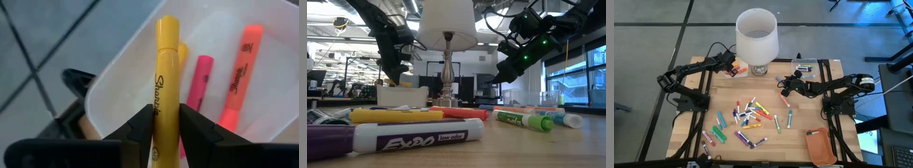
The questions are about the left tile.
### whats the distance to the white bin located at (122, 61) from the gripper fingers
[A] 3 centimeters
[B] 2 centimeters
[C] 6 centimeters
[C]

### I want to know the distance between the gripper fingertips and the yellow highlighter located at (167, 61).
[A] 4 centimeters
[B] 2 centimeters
[A]

